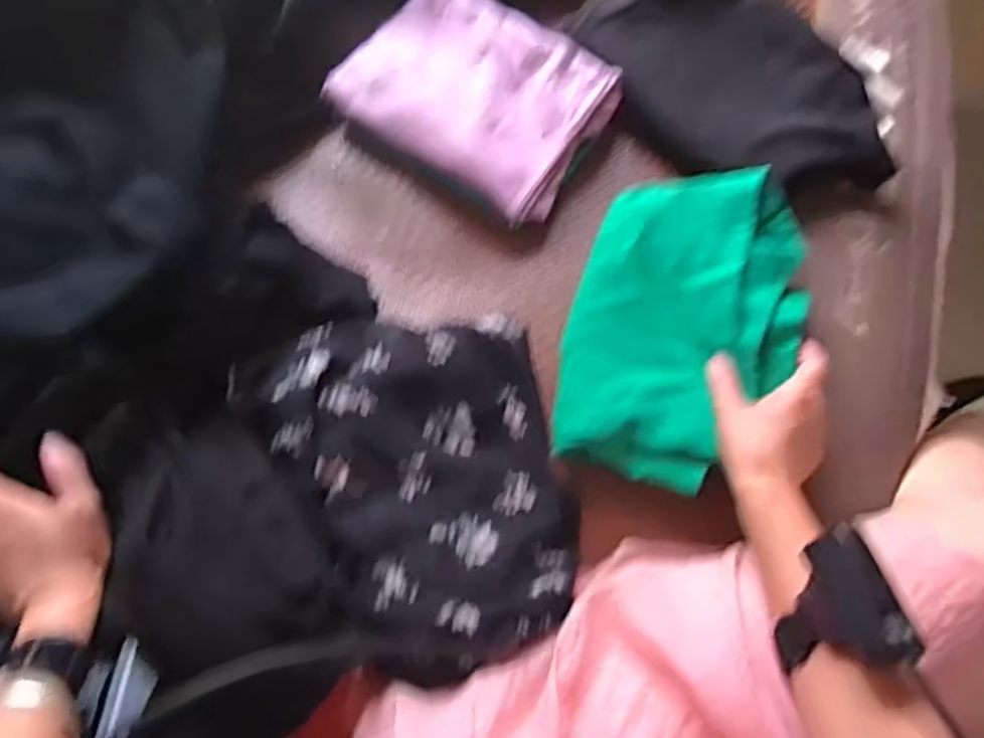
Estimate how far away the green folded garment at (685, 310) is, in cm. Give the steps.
Endpoints: (691, 175), (691, 496)
True span ≈ 25.4 cm
Apparent span = 496 − 175 = 321 px
Focal length ≈ 710 px
Depth = focal length × true span / apparent span = 710 × 25.4 / 321 = 56.2 cm
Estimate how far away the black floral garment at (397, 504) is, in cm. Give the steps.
Endpoints: (343, 321), (505, 656)
True span ≈ 27.3 cm
Apparent span = √((505 − 343)² + (656 − 321)²) = 372 px
Depth = focal length × true span / apparent span = 710 × 27.3 / 372 = 52.1 cm
